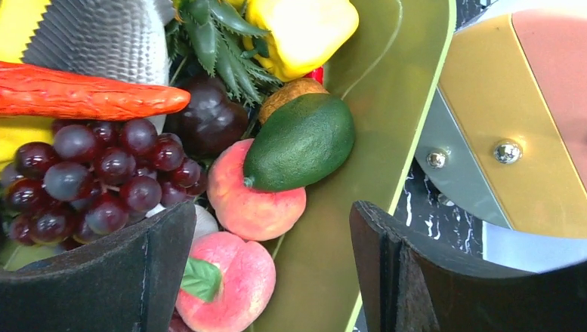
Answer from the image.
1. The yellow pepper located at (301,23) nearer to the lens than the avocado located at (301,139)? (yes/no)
No
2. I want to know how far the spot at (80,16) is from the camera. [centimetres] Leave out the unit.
16.9
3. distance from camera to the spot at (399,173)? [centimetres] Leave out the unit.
19.9
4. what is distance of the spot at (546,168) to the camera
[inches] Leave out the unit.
11.3
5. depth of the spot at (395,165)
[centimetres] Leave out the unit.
20.5
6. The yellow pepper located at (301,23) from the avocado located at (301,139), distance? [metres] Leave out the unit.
0.098
